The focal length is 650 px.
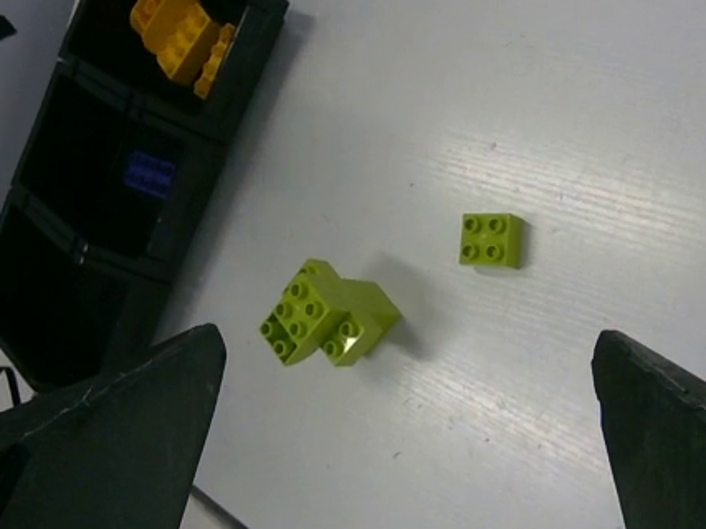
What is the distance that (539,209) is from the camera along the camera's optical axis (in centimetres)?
38.1

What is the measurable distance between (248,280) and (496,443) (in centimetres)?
23.9

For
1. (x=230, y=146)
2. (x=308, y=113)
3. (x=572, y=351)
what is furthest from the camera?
(x=230, y=146)

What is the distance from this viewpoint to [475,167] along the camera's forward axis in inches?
16.19

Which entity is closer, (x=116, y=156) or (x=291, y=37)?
(x=291, y=37)

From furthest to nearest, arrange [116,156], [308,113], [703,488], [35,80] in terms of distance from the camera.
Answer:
[35,80] > [116,156] > [308,113] > [703,488]

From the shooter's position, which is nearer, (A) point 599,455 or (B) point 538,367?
(A) point 599,455

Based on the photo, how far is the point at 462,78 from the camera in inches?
16.73

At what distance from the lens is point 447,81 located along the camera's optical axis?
0.431 meters

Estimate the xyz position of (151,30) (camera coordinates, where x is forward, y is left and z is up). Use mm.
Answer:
(571, 170, 199)

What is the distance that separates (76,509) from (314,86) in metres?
0.443

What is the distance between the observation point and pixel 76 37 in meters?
0.573

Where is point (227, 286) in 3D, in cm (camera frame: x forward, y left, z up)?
(53.9, 10.0, -1.8)

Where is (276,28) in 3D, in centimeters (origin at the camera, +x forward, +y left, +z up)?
(51.1, 5.8, 18.3)

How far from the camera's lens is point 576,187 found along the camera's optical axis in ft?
1.209

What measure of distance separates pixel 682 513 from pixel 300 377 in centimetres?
40.3

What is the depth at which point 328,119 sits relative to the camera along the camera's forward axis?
492mm

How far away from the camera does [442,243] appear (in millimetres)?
420

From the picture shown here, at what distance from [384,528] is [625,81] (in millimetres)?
317

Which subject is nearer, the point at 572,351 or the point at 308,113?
the point at 572,351

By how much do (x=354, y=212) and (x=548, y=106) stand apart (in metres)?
0.155

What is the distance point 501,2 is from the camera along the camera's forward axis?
41.2 cm

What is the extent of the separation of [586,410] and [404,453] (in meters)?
0.126
